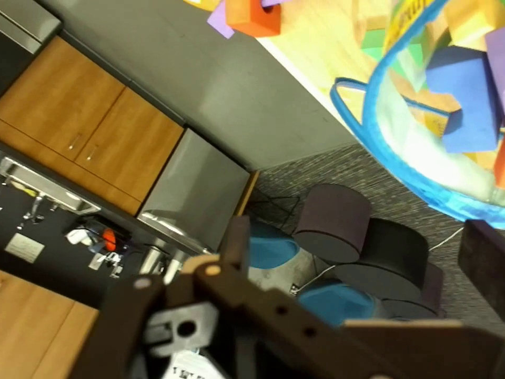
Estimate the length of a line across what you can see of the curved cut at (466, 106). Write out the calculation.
Actual span ~ 8.3 cm
Edge pixels: (450, 47), (479, 151)
Apparent span = sqrt((479 - 450)**2 + (151 - 47)**2) = 108 px
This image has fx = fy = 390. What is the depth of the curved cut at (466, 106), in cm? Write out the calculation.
Distance = focal length * actual span / apparent span = 390 * 8.3 / 108 = 30.0 cm
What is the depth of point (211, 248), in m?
2.506
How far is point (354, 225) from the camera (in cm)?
236.6
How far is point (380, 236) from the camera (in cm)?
251.6
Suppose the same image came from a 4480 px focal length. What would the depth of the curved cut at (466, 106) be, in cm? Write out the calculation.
Distance = focal length * actual span / apparent span = 4480 * 8.3 / 108 = 344.3 cm
